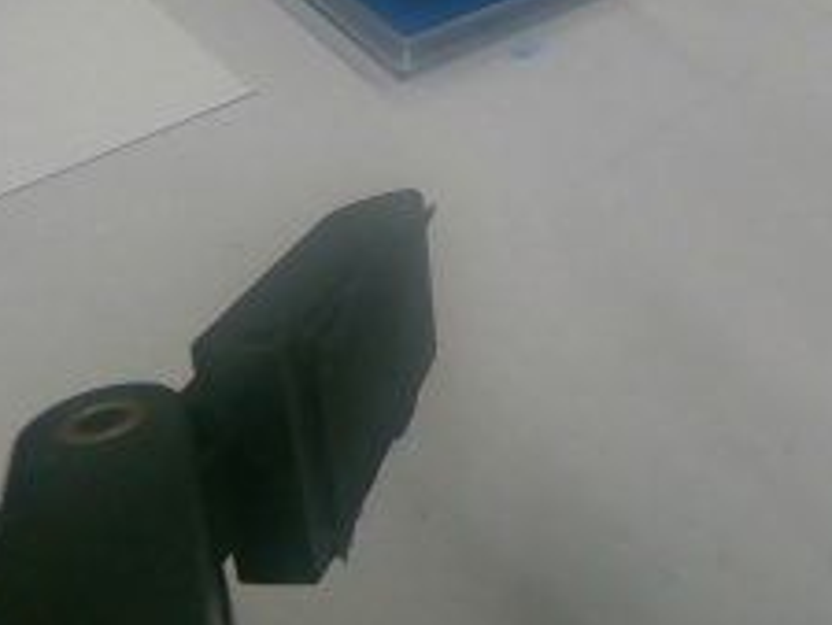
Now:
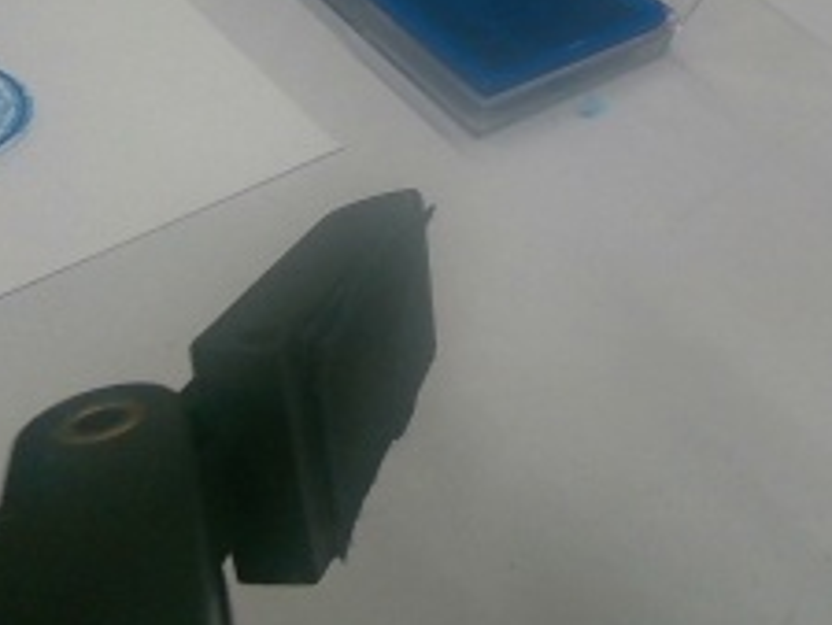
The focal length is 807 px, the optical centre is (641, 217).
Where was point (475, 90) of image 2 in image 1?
[399, 32]
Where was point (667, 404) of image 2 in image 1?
[598, 346]
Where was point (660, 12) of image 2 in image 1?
out of view
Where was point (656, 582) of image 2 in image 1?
[579, 526]
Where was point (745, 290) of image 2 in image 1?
[685, 228]
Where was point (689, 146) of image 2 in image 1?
[631, 85]
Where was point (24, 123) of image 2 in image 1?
out of view
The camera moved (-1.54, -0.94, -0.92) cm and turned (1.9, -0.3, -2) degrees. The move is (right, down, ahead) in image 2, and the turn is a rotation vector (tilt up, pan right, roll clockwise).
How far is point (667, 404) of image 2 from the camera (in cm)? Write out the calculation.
In image 1: (598, 346)
Lens distortion: small
With the camera's turn undone = (598, 346) rotated by (-1.9, 0.3, 2) degrees = (597, 372)
Disparity in x = 597 - 667 = -70 px
Pixels from centre = 597 - 641 = -44 px
Depth = (focal length * move right - pixels from centre * move ahead) / disparity = (807 * (-1.54) - (-44) * (-0.92)) / (-70) = (-1242.78 - 40.48) / (-70) = -1283.26 / (-70) = 18.3 cm
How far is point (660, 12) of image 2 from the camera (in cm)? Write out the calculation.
In image 1: out of view, so can't triangulate
Depth ~ 26.7 cm
